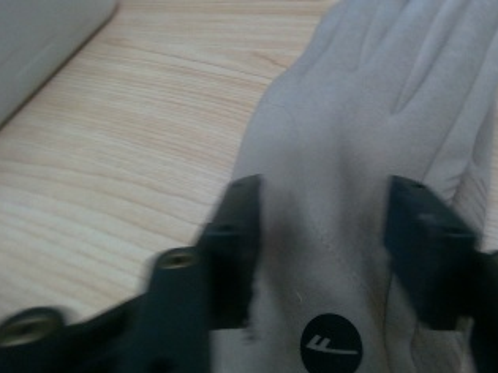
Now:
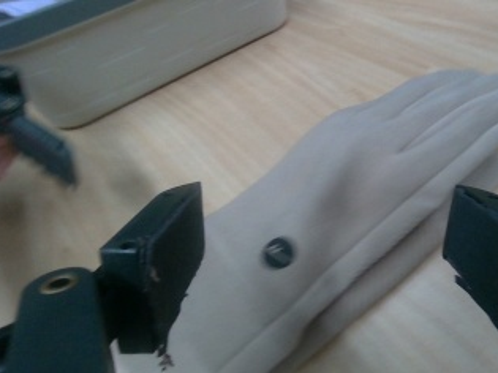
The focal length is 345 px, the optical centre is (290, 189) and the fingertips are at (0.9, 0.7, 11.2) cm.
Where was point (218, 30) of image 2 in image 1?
[27, 41]
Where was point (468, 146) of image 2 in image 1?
[478, 71]
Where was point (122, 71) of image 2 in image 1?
out of view
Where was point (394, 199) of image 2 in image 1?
[415, 175]
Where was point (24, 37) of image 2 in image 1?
out of view
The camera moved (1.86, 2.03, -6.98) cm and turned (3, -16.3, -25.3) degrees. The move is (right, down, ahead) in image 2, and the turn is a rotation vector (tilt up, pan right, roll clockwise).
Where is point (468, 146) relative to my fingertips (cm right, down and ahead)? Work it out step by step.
Match in image 1: (478, 71)
Lens distortion: small
Without the rotation = (478, 71) rotated by (-3, 16.3, 25.3) degrees = (668, 201)
Shift in x = 668 - 468 = 200 px
Pixels from centre = 668 - 290 = 378 px
Depth = (focal length * move right - pixels from centre * move ahead) / shift = (345 * 1.86 - 378 * (-6.98)) / 200 = (641.7 - (-2638.44)) / 200 = 3280.14 / 200 = 16.4 cm
Right of the camera = (x - centre x) * depth / focal length = (468 - 290) * 16.4 / 345 = 8.5 cm
Down from the camera = (y - centre y) * depth / focal length = (146 - 189) * 16.4 / 345 = -2.0 cm
Offset = (right, down, depth) - fingertips = (8.5, -2.0, 16.4) - (0.9, 0.7, 11.2) = (7.6, -2.7, 5.2) cm
Would the fingertips close on that exact spot? no
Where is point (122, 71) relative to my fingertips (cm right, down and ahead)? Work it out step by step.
Match in image 1: out of view, so can't triangulate
Depth: about 27.6 cm
Right of the camera = (x - centre x) * depth / focal length = (122 - 290) * 27.6 / 345 = -13.4 cm
Down from the camera = (y - centre y) * depth / focal length = (71 - 189) * 27.6 / 345 = -9.4 cm
Offset = (right, down, depth) - fingertips = (-13.4, -9.4, 27.6) - (0.9, 0.7, 11.2) = (-14.3, -10.1, 16.4) cm
Would the fingertips close on that exact spot? no
